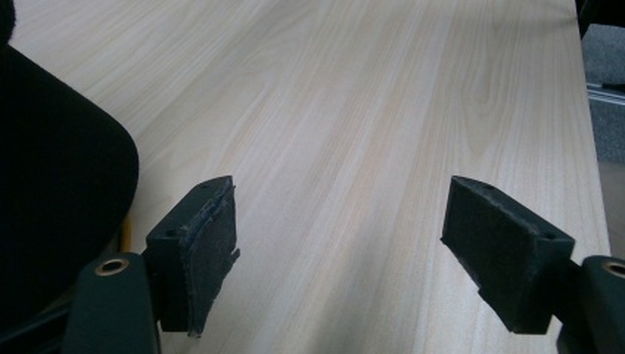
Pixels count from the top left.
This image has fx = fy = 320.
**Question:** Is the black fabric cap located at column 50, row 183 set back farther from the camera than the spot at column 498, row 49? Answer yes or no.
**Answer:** no

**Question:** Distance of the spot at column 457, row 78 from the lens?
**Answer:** roughly 9.8 inches

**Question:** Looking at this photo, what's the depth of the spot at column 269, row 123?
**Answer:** roughly 9.0 inches

